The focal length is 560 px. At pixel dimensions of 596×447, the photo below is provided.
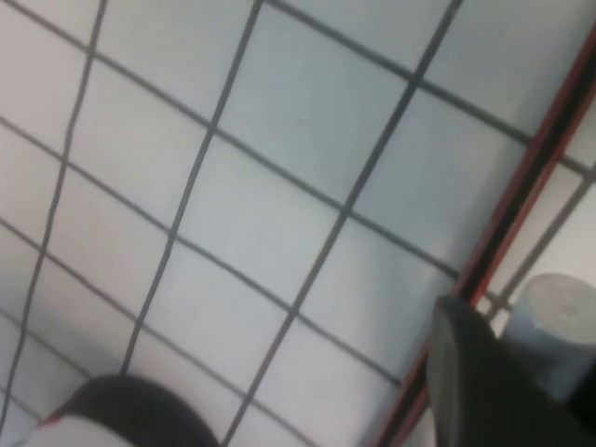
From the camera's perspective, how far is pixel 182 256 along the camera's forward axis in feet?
0.654

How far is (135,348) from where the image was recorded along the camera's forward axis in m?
0.223

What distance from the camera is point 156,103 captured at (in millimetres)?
184

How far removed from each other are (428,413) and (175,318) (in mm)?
95

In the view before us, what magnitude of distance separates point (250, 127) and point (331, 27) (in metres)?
0.038

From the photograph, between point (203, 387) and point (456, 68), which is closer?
point (456, 68)

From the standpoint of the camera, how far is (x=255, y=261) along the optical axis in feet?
0.614

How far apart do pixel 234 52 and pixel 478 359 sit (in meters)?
0.117

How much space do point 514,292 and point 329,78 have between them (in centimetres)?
7.8

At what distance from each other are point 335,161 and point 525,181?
0.169 ft

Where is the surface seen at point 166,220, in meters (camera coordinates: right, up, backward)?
(-0.044, 0.003, -0.197)

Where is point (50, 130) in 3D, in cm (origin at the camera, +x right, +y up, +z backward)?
(-8.7, 3.6, -20.6)

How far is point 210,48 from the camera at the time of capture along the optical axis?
17.0cm

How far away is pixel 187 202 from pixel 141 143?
2.5 cm

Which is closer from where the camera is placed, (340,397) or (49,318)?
(340,397)

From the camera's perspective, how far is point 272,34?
0.161m

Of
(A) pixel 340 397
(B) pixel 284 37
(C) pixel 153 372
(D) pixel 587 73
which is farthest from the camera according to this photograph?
(C) pixel 153 372

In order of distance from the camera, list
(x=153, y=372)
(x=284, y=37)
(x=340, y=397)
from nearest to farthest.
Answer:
(x=284, y=37) → (x=340, y=397) → (x=153, y=372)

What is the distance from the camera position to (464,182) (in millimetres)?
152

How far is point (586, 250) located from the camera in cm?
14.4

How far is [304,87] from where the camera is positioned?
16.2 cm

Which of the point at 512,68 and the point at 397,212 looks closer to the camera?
the point at 512,68

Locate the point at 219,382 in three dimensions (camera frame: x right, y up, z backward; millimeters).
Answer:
(-26, -57, -209)
